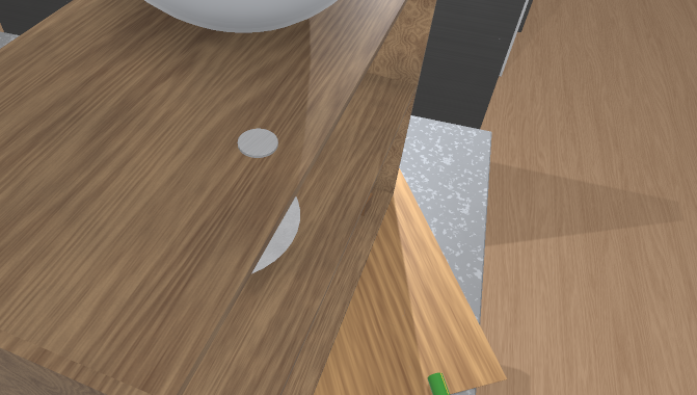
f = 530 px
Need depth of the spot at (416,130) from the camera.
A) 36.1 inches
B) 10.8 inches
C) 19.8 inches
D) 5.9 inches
A
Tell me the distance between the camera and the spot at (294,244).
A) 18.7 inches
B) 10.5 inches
A
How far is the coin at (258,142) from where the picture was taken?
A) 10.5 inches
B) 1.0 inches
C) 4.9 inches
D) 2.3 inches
A
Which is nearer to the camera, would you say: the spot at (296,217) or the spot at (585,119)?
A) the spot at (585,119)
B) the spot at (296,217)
B
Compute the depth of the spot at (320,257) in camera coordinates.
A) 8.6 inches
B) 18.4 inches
B
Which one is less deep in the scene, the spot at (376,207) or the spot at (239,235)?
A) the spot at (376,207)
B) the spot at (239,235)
B
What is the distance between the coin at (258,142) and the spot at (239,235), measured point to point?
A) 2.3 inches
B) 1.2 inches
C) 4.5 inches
A
